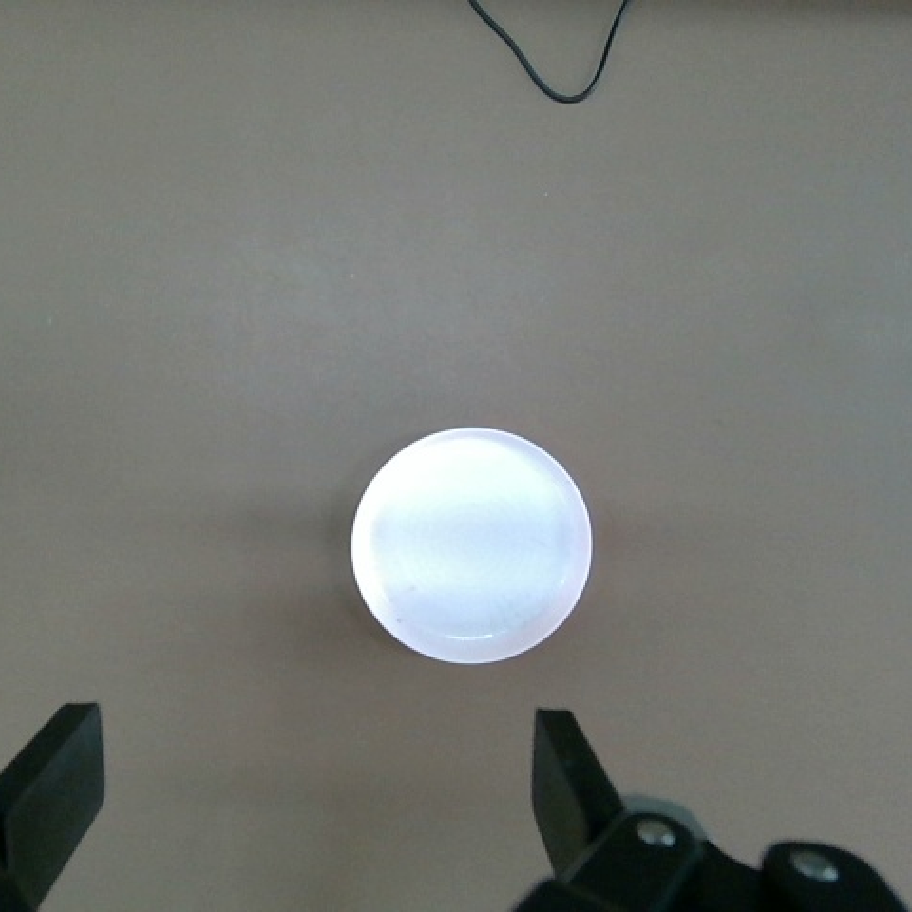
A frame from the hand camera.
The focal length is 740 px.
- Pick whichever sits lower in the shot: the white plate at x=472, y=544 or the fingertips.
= the fingertips
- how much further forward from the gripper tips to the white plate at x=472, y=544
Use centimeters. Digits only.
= 41.3
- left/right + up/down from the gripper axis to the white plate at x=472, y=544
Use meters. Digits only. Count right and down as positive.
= (+0.093, +0.056)
